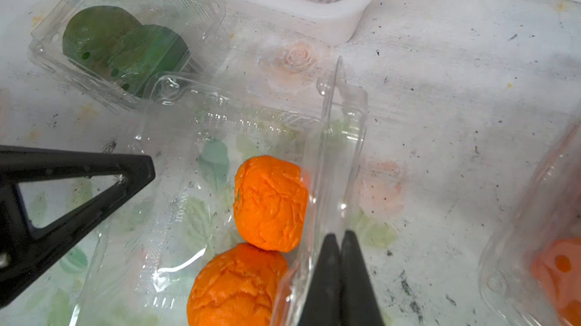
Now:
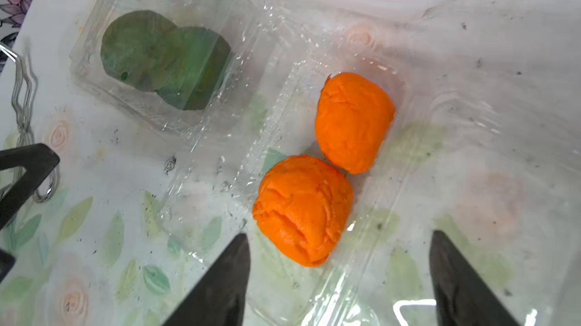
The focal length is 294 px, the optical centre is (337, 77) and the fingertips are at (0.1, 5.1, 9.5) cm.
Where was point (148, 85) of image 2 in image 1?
[106, 67]
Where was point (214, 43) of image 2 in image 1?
[175, 39]
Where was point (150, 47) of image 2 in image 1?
[114, 36]
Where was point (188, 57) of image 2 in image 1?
[149, 47]
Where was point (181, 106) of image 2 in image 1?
[135, 91]
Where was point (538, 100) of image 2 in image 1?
[423, 109]
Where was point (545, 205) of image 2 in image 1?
[421, 185]
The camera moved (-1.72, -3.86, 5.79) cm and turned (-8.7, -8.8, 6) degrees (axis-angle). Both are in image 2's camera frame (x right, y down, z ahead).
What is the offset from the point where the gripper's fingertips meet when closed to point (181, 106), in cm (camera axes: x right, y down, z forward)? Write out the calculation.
Same point in image 1: (135, 91)
Lens distortion: small
Corrected for the turn = (135, 91) rotated by (8.7, 8.8, -6) degrees = (196, 64)
Disparity in y = 64 - 106 = -42 px
Pixels from centre = 64 - 77 = -13 px
Depth = (focal length * move down - pixels from centre * move ahead) / disparity = (294 * (-3.86) - (-13) * 5.79) / (-42) = (-1134.84 - (-75.27)) / (-42) = -1059.57 / (-42) = 25.2 cm
Right of the camera: about -13.4 cm
Down from the camera: about 2.3 cm
From the fingertips = (right, down, depth) - fingertips = (-13.4, 2.3, 25.2) - (0.1, 5.1, 9.5) = (-13.5, -2.8, 15.7) cm
Between the fingers? no
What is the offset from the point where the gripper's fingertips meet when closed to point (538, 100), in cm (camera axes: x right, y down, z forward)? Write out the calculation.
Same point in image 1: (423, 109)
Lens distortion: small
Corrected for the turn = (423, 109) rotated by (8.7, 8.8, -6) degrees = (475, 53)
Disparity in x = 475 - 538 = -63 px
Pixels from centre = 475 - 337 = 138 px
Depth = (focal length * move right - pixels from centre * move ahead) / disparity = (294 * (-1.72) - 138 * 5.79) / (-63) = (-505.68 - 799.02) / (-63) = -1304.7 / (-63) = 20.7 cm
Right of the camera: about 14.3 cm
Down from the camera: about 1.5 cm
From the fingertips = (right, down, depth) - fingertips = (14.3, 1.5, 20.7) - (0.1, 5.1, 9.5) = (14.2, -3.6, 11.2) cm
Between the fingers? no
